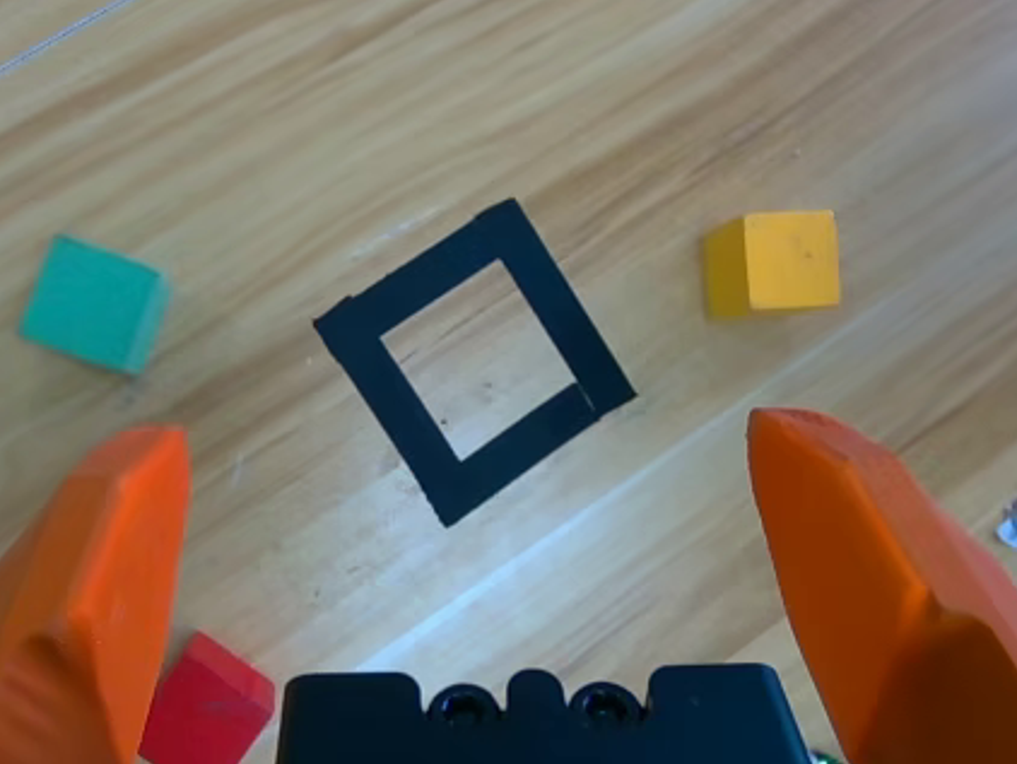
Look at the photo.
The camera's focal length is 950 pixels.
To grasp the teal-green cube at pixel x=95, y=307, the gripper must open about 45 mm.
The estimated depth of the teal-green cube at pixel x=95, y=307 from the camera is 344 mm.
